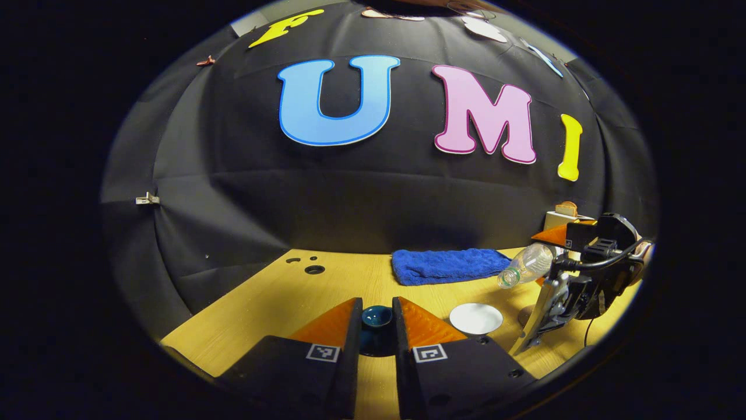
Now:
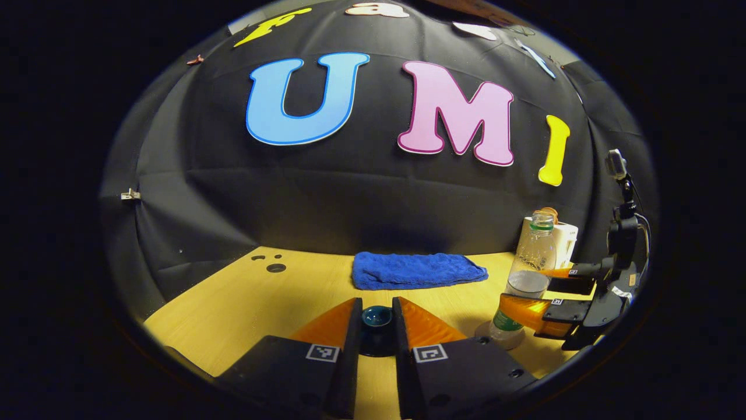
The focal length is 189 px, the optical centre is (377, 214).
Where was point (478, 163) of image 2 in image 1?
[505, 161]
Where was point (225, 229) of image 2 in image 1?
[255, 232]
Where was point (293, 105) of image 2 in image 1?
[329, 106]
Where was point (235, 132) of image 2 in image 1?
[267, 133]
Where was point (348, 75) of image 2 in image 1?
[382, 77]
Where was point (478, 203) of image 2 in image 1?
[506, 200]
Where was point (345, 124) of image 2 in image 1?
[385, 125]
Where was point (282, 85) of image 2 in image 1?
[316, 86]
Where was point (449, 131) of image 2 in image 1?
[479, 132]
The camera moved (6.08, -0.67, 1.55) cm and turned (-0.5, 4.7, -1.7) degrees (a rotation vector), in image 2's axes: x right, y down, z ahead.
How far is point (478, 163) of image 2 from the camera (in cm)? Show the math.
In image 1: (505, 161)
Lens distortion: too large to triangulate
Depth ~ 42.8 cm
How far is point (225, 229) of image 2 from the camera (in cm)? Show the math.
In image 1: (255, 232)
Lens distortion: too large to triangulate
Depth ~ 48.1 cm
